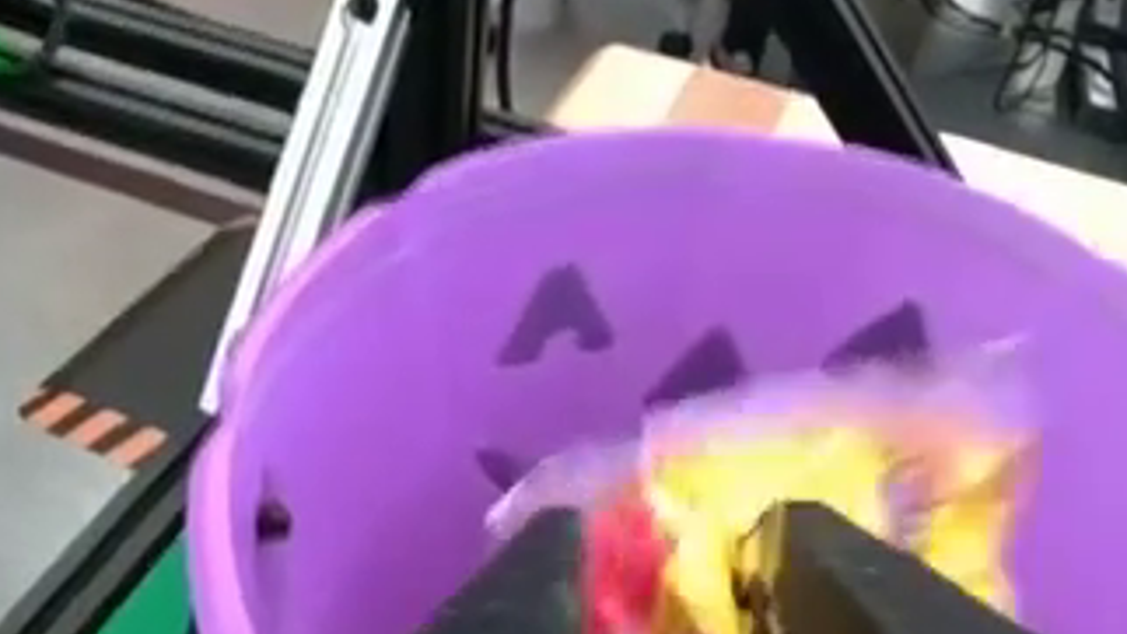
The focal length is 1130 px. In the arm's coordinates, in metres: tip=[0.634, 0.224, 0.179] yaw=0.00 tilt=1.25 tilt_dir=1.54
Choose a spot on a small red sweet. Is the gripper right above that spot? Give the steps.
Small red sweet: at (624, 544)
Going straight down, the gripper lands at: (661, 611)
Error right in the picture ≈ -0.004 m
Error up in the picture ≈ 0.009 m
Picture right, in the arm's axes = (cos(yaw), sin(yaw)) = (cos(0.00), sin(0.00)) = (1.000, 0.000)
Picture up, in the arm's axes = (-sin(yaw), cos(yaw)) = (0.000, 1.000)
Move = error right × picture right + error up × picture up = -0.004 × (1.000, 0.000) + 0.009 × (0.000, 1.000) = (-0.004, 0.009) m
Target = tip + move = (0.634, 0.224) + (-0.004, 0.009) = (0.630, 0.233) m
Length of the move = √((-0.004)² + 0.009²) = 0.010 m
Lined up (within 0.02 m)? 0.010 < 0.02, so yes
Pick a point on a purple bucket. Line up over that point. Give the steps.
Purple bucket: at (593, 274)
Going straight down, the gripper lands at: (661, 611)
Error right in the picture ≈ 0.000 m
Error up in the picture ≈ 0.130 m
Picture right, in the arm's axes = (cos(yaw), sin(yaw)) = (cos(0.00), sin(0.00)) = (1.000, 0.000)
Picture up, in the arm's axes = (-sin(yaw), cos(yaw)) = (0.000, 1.000)
Move = error right × picture right + error up × picture up = 0.000 × (1.000, 0.000) + 0.130 × (0.000, 1.000) = (0.000, 0.130) m
Target = tip + move = (0.634, 0.224) + (0.000, 0.130) = (0.634, 0.354) m
Length of the move = √(0.000² + 0.130²) = 0.130 m
Lined up before the move (within 0.02 m)? 0.130 ≥ 0.02, so no
